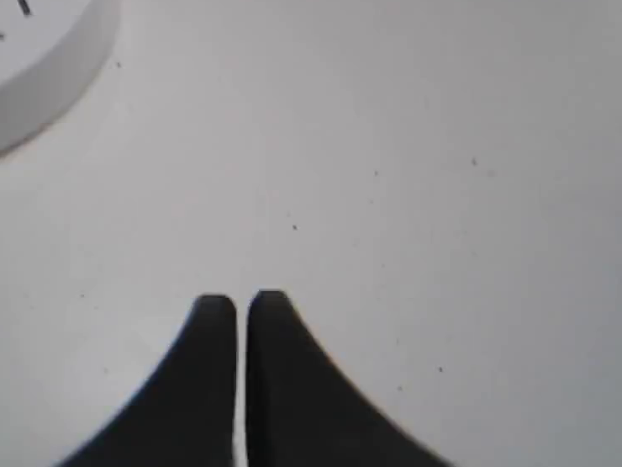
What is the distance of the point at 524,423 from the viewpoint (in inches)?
8.64

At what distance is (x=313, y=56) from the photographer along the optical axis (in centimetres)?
26.1

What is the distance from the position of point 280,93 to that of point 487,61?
75 mm

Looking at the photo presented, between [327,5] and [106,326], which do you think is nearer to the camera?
[106,326]

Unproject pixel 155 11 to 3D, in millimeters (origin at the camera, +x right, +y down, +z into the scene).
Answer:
(-55, -78, 259)

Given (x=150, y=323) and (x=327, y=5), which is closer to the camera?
(x=150, y=323)

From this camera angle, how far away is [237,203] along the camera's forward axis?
0.233 metres

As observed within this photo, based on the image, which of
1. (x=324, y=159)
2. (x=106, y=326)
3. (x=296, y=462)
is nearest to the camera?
(x=296, y=462)

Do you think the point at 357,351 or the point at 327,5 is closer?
the point at 357,351

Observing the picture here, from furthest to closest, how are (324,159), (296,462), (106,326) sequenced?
(324,159) > (106,326) > (296,462)

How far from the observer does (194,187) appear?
234mm

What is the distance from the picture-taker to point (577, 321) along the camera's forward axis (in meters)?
0.235

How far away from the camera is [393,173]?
24.7 cm

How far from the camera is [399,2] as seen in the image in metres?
0.276

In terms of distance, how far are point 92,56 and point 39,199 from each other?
1.97 inches

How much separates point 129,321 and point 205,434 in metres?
0.142

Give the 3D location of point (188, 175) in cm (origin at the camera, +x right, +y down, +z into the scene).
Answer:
(-3.8, -1.8, 23.5)

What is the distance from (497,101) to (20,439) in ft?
0.601

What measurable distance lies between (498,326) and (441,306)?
0.017 metres

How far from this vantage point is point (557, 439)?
219mm

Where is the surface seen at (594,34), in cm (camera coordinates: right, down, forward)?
(10.2, -7.3, 28.3)

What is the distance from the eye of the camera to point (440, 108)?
0.851 feet

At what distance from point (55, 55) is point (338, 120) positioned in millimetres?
93
